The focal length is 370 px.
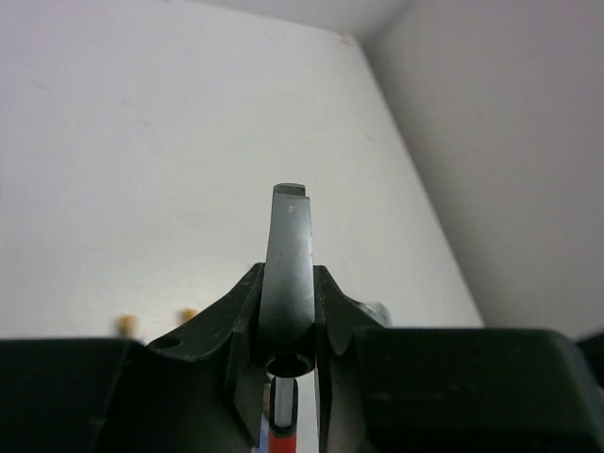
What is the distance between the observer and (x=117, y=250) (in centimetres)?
37.9

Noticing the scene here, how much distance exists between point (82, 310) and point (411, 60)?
2.536ft

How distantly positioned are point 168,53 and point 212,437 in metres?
0.54

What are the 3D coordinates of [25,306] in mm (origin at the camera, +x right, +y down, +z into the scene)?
(-245, 65, 319)

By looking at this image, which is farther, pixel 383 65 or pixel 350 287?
pixel 383 65

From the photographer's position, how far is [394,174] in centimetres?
73.3

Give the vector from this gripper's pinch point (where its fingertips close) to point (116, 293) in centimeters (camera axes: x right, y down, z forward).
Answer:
(-18.2, 4.5, 21.7)

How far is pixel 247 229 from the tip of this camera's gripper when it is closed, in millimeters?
342

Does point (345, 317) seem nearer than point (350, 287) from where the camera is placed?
Yes

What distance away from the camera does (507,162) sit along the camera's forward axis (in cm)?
70.2

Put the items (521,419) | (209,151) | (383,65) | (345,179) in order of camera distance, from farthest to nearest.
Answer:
1. (383,65)
2. (345,179)
3. (209,151)
4. (521,419)

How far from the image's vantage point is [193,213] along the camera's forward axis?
44.5 centimetres

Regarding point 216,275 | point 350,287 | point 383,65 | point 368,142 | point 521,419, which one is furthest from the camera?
point 383,65

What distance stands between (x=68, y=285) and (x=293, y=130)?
0.39m

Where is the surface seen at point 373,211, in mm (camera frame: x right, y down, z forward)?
(122, -35, 655)

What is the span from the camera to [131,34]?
47.2cm

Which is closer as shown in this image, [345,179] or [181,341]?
[181,341]

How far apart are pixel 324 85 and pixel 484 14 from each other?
322mm

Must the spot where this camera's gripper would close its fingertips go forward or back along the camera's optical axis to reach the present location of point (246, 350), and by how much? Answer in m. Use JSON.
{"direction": "back", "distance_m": 0.050}

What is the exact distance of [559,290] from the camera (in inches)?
26.92

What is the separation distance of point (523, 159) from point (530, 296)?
271 millimetres

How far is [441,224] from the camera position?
2.706 feet

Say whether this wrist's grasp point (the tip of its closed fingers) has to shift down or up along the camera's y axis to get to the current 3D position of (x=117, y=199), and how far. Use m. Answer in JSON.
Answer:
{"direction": "up", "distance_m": 0.051}

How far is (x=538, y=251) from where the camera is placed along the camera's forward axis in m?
0.70

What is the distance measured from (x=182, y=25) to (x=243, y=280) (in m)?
0.54

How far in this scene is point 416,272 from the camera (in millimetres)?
673

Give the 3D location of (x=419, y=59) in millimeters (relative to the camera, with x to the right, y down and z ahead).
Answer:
(245, -367, 782)
